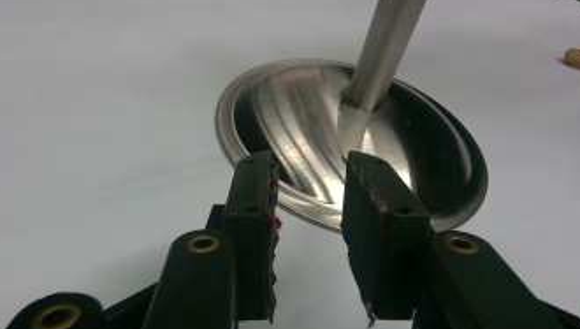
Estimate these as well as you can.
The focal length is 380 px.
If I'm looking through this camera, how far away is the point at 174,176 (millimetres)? 166 millimetres
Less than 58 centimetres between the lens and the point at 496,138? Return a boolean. true
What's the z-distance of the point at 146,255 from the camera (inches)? 5.3 inches
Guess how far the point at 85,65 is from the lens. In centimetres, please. 21.4 centimetres
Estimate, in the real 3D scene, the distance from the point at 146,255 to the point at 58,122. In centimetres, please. 8.9 centimetres
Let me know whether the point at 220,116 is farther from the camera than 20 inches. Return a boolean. false
